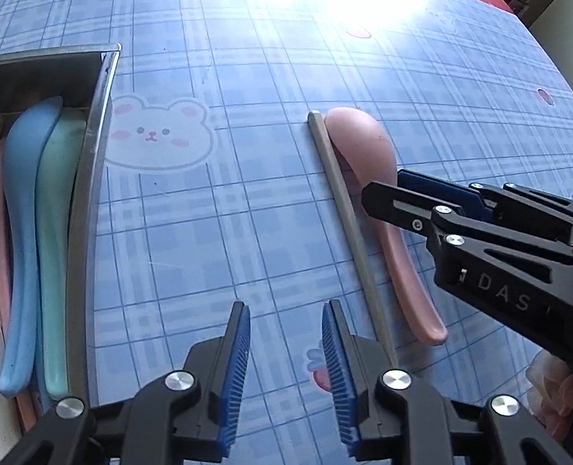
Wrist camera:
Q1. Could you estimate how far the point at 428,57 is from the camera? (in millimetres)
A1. Looks like 274 millimetres.

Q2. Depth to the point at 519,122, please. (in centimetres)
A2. Maybe 28.5 centimetres.

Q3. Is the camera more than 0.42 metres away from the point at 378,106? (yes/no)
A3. no

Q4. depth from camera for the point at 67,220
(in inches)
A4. Somewhere near 5.6 inches.

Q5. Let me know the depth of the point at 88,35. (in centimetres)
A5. Approximately 19.0 centimetres.

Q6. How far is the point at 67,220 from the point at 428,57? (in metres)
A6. Close to 0.299 metres.

